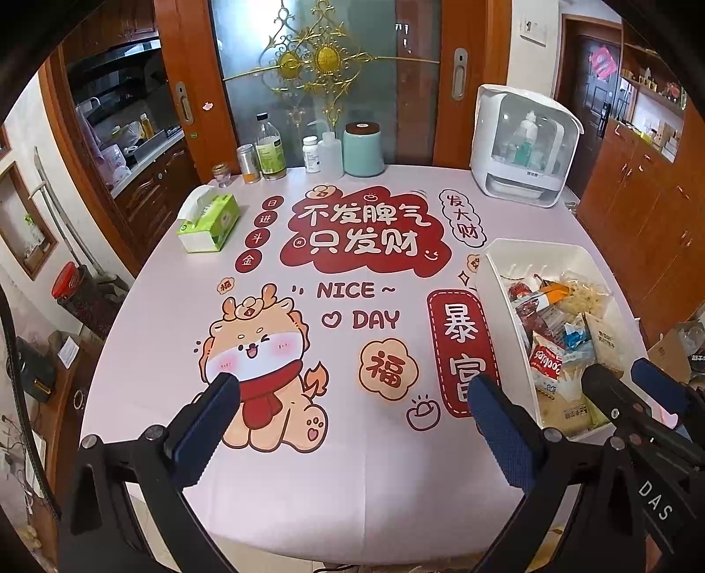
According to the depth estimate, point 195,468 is 7 cm from the camera.
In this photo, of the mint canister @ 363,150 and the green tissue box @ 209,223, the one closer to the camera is the green tissue box.
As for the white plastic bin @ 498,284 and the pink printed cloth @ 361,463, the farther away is the white plastic bin.
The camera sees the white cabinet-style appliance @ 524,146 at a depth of 48 cm.
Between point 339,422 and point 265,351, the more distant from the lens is point 265,351.
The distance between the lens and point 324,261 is 48 cm.
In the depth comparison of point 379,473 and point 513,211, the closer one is point 379,473.
